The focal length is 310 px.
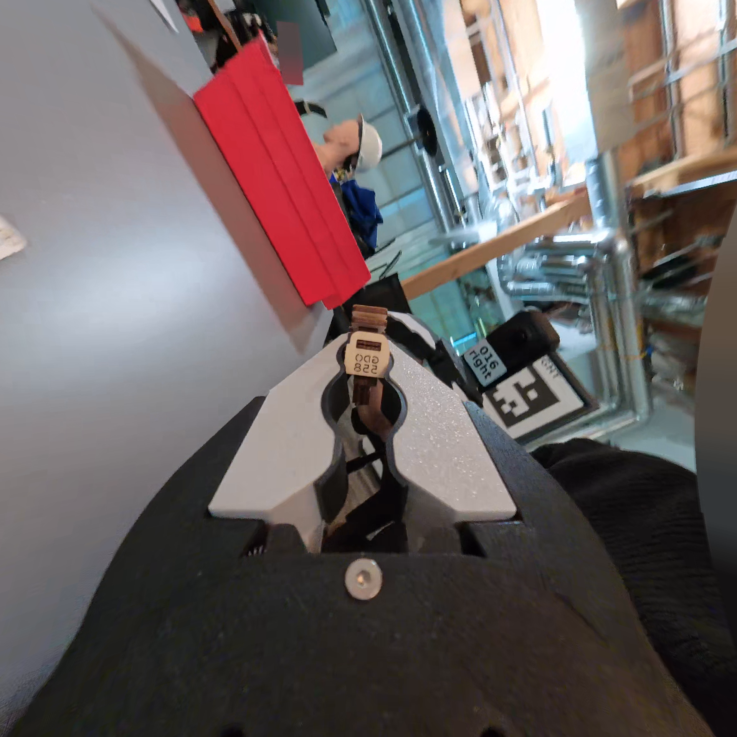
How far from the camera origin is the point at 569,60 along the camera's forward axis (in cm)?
202.9

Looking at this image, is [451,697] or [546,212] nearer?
[451,697]

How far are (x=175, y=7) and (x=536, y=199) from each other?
165.47 inches

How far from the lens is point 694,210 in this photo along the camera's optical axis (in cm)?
250.9

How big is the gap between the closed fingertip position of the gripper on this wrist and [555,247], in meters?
3.262

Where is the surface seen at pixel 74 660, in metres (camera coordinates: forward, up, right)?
(0.045, -0.042, -0.042)

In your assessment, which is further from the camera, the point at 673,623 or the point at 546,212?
the point at 546,212

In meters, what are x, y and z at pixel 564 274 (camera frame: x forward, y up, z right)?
(2.996, 0.909, 1.899)

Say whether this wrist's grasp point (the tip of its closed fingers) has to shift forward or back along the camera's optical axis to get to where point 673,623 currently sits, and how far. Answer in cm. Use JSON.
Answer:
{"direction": "forward", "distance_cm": 4.2}

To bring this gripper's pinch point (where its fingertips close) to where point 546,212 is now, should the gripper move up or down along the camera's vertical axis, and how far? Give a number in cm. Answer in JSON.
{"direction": "up", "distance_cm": 140.5}

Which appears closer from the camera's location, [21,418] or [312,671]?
[312,671]

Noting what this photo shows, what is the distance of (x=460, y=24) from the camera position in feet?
11.863

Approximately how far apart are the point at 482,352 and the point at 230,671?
0.978ft

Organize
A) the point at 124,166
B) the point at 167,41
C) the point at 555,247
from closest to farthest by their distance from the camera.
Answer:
the point at 124,166, the point at 167,41, the point at 555,247

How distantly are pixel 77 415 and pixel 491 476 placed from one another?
118 mm

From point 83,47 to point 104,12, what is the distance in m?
0.098

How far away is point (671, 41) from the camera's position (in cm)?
215.7

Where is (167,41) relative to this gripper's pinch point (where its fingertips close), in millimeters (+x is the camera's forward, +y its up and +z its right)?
(213, 372, -238)

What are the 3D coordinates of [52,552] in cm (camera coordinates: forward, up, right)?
(7.4, -4.4, -7.5)

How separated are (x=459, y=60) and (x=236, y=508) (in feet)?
17.709

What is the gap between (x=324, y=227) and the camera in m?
0.400

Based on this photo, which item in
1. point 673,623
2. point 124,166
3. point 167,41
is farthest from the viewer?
point 167,41

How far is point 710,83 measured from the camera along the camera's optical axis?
2.093 meters

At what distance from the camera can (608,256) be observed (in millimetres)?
2225

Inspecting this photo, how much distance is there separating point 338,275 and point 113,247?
1.004ft

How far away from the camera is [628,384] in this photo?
262.2 centimetres

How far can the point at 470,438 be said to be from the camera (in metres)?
0.081
